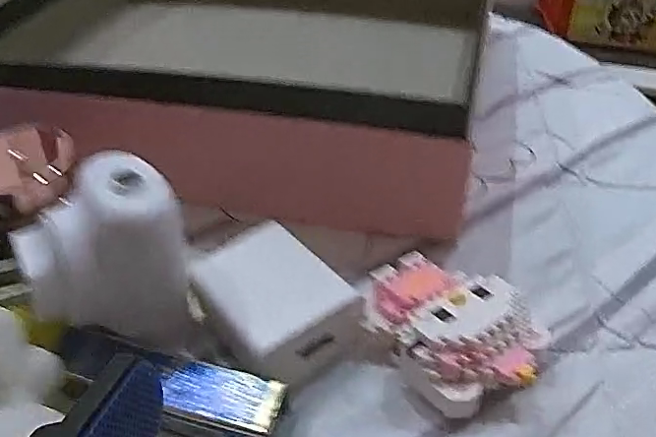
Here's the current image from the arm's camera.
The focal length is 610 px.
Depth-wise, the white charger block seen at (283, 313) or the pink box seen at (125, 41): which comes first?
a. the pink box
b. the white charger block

b. the white charger block

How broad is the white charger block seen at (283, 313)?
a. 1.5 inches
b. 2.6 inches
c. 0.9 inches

a. 1.5 inches

